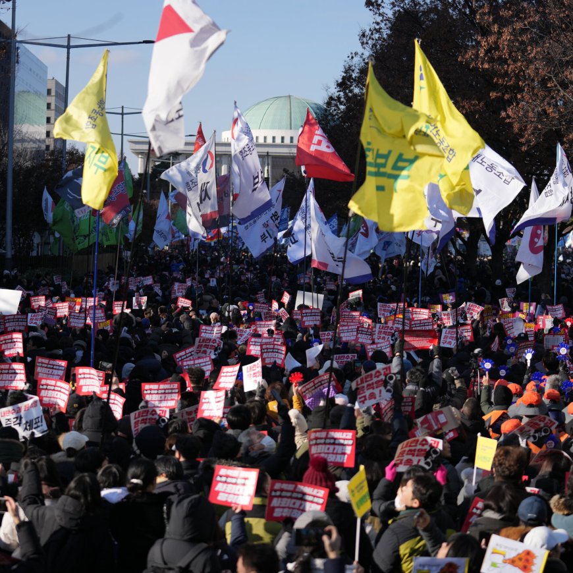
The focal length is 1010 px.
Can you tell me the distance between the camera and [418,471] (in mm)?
6008

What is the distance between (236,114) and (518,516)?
46.6ft

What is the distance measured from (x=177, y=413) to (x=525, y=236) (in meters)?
12.6

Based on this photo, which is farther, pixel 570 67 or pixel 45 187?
pixel 45 187

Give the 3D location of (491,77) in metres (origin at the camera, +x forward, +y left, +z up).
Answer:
(30.33, -6.11, 6.25)

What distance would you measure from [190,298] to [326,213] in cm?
2371

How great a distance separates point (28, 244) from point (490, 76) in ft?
86.5

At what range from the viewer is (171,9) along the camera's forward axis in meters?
8.96

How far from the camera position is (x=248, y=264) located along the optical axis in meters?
44.5

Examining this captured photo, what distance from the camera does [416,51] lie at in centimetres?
1100

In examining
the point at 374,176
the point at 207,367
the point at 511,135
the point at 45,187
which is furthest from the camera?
the point at 45,187

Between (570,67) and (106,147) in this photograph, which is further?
(570,67)

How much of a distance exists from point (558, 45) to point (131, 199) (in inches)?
1211

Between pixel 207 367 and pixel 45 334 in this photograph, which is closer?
pixel 207 367

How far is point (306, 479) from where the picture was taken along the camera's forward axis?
6.32 metres

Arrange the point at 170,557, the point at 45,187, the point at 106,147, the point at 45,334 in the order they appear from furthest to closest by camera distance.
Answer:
the point at 45,187, the point at 45,334, the point at 106,147, the point at 170,557

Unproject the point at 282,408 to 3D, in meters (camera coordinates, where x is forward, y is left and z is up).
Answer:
(10.45, 0.04, -1.26)

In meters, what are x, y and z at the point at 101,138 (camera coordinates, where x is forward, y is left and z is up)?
(10.64, 1.94, 1.55)

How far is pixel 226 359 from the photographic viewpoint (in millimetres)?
14391

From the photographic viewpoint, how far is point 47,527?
5.68m

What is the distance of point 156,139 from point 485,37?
22.7 m

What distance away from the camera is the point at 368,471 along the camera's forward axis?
7012 mm

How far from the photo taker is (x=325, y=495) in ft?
19.1
